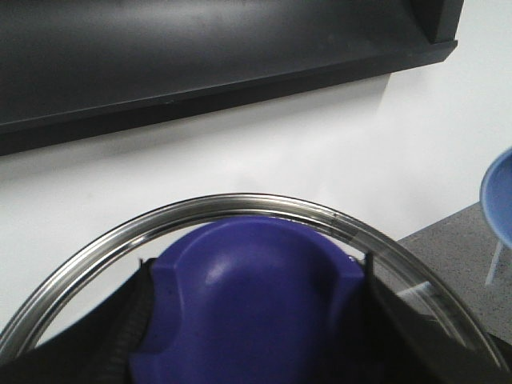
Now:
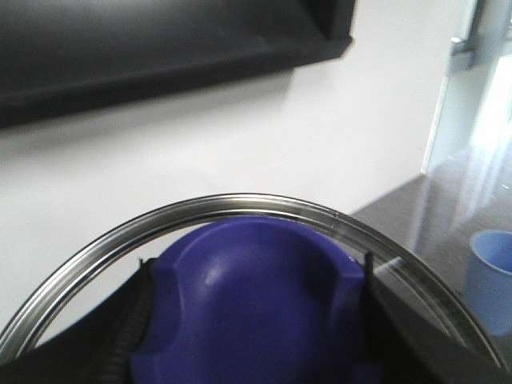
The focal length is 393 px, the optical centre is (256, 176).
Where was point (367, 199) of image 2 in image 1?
[453, 205]
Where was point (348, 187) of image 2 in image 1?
[434, 191]
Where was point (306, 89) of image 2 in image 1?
[400, 91]
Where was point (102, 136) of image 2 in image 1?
[217, 132]
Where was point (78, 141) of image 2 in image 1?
[198, 136]
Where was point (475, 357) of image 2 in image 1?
on the gripper
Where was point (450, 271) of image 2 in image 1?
out of view
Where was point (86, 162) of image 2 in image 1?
[202, 155]
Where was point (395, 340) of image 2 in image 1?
on the gripper
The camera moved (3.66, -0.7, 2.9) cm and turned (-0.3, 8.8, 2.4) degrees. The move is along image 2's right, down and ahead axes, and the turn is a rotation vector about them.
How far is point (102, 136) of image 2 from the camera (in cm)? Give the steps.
Same point in image 1: (217, 132)
Lens distortion: small
Without the rotation = (217, 132) rotated by (0.3, -8.8, -2.4) degrees = (153, 132)
Shift in x = 153 - 102 = 51 px
Pixels from centre = 153 - 256 = -103 px
Depth = (focal length * move right - pixels from centre * move ahead) / shift = (393 * 3.66 - (-103) * 2.9) / 51 = (1438.38 - (-298.7)) / 51 = 1737.08 / 51 = 34.1 cm
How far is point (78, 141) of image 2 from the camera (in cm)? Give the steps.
Same point in image 1: (198, 136)
Lens distortion: small
Without the rotation = (198, 136) rotated by (0.3, -8.8, -2.4) degrees = (133, 136)
Shift in x = 133 - 78 = 55 px
Pixels from centre = 133 - 256 = -123 px
Depth = (focal length * move right - pixels from centre * move ahead) / shift = (393 * 3.66 - (-123) * 2.9) / 55 = (1438.38 - (-356.7)) / 55 = 1795.08 / 55 = 32.6 cm
